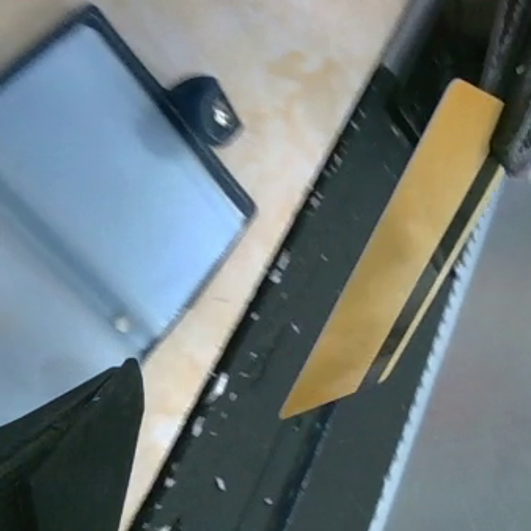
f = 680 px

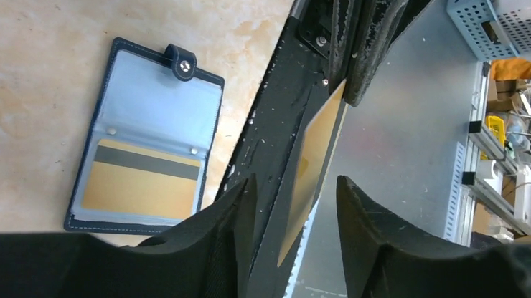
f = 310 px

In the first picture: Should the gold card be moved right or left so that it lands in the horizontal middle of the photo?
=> Left.
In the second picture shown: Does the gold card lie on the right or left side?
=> Left.
